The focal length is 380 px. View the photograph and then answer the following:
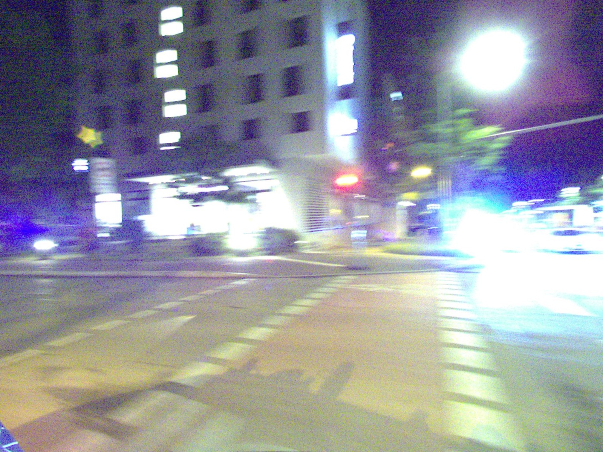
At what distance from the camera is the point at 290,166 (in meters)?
23.3

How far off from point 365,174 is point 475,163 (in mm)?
9103

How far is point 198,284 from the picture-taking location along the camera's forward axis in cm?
942

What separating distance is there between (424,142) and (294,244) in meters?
15.9

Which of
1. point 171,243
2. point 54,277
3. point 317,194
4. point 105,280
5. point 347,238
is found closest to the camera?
point 105,280

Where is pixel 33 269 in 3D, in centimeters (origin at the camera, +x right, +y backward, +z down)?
(-914, -1228, 143)

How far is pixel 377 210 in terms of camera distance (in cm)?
5336

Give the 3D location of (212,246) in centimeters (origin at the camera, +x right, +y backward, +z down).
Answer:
(-338, -1410, 74)

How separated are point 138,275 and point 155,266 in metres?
1.26

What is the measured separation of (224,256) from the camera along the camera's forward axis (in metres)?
14.3

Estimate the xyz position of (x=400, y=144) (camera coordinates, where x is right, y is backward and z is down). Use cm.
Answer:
(732, -2853, -592)

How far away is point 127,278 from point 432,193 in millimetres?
22301

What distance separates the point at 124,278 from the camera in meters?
10.8

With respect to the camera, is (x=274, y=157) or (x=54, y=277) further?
(x=274, y=157)

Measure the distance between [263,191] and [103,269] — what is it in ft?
60.5

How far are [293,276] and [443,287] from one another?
412 cm

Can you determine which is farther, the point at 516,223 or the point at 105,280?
the point at 516,223

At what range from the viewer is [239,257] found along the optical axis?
557 inches

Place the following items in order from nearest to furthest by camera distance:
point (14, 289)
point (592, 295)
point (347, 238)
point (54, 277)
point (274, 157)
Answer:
point (592, 295) → point (14, 289) → point (54, 277) → point (274, 157) → point (347, 238)

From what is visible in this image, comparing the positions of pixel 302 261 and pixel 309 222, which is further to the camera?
pixel 309 222

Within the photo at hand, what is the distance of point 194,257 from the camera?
1395 cm

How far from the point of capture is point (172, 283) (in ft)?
31.4

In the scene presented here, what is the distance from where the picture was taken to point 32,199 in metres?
17.6
